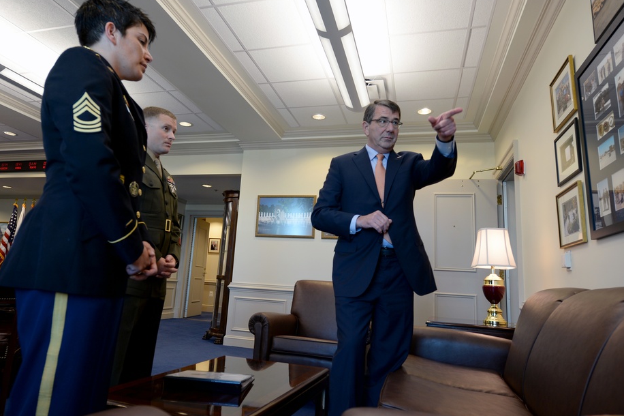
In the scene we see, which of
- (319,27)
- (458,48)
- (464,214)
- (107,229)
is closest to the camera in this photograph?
(107,229)

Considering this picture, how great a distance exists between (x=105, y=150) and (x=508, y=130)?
4258 mm

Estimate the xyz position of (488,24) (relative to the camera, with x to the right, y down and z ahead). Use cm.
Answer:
(140, -146, 334)

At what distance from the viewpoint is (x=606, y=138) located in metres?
1.96

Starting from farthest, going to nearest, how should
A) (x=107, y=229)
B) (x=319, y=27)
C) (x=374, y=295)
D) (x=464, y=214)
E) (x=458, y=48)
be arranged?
(x=464, y=214), (x=458, y=48), (x=319, y=27), (x=374, y=295), (x=107, y=229)

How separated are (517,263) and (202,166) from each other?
14.8 ft

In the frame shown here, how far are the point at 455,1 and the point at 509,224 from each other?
2714mm

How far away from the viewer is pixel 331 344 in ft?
10.4

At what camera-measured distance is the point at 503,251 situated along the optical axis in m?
3.29

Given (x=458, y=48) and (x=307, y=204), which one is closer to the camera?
(x=458, y=48)

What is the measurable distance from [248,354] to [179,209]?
174 inches

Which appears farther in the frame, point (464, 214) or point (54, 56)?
point (464, 214)

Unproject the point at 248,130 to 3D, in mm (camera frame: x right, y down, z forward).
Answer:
(-848, -1029, 5522)

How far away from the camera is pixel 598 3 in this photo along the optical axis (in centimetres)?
210

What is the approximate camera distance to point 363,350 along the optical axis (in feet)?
5.81

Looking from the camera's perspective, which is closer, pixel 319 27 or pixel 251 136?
pixel 319 27

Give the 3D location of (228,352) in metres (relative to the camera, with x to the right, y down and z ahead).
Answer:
(-1.02, 1.75, 5.06)

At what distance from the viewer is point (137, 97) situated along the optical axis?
492cm

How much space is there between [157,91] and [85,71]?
4.00 meters

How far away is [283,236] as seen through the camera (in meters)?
5.76

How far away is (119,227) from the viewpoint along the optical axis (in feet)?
3.35

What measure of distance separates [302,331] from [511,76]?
2.99m

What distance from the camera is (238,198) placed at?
20.6 ft
